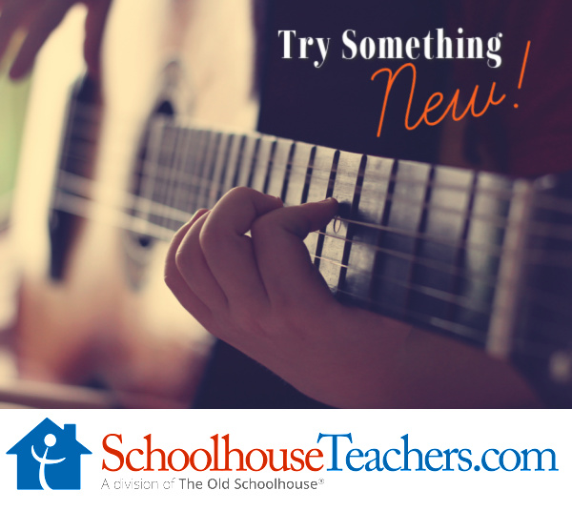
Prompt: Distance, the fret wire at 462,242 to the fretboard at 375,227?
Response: about 3.6cm

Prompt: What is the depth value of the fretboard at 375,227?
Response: about 27.5cm

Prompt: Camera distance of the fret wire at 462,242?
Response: about 24.9cm

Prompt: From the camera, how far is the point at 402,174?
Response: about 26.6cm

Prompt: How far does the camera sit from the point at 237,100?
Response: about 38.8cm

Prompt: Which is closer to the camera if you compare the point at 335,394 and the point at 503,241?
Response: the point at 503,241

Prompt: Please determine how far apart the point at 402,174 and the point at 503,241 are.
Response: about 4.3cm

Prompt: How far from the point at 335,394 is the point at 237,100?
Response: about 16.4cm

